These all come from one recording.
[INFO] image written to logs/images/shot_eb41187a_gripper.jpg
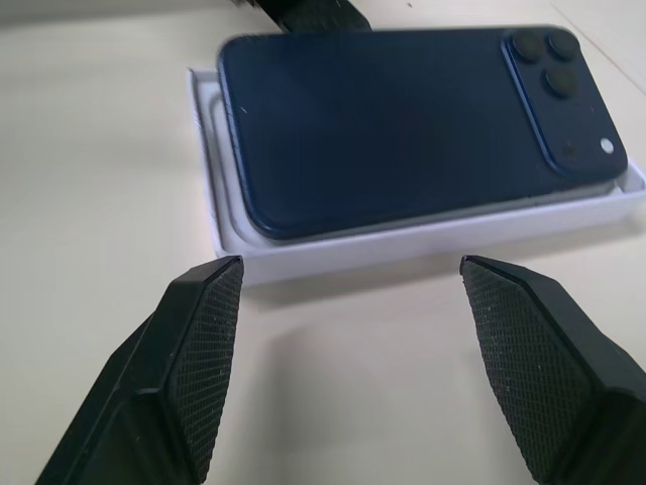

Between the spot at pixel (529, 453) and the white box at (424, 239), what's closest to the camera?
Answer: the spot at pixel (529, 453)
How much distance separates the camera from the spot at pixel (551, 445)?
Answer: around 0.064 m
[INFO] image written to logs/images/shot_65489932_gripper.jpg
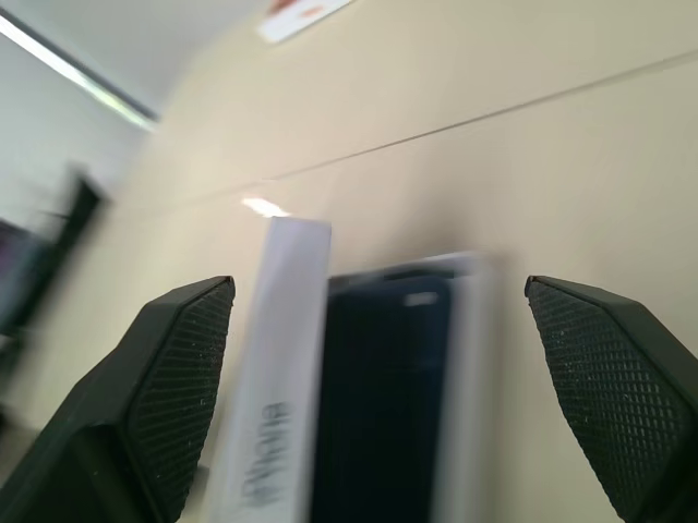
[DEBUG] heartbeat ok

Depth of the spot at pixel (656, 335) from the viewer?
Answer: around 0.067 m
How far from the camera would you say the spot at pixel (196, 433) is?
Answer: around 0.075 m
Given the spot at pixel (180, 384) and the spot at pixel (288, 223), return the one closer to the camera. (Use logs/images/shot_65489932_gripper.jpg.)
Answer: the spot at pixel (180, 384)
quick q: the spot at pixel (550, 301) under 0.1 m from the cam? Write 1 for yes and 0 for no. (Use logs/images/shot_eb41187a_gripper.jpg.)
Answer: 1
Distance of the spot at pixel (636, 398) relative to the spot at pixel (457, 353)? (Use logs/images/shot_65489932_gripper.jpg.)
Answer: around 0.100 m
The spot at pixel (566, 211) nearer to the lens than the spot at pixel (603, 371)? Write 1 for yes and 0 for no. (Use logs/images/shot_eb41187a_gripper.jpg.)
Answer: 0
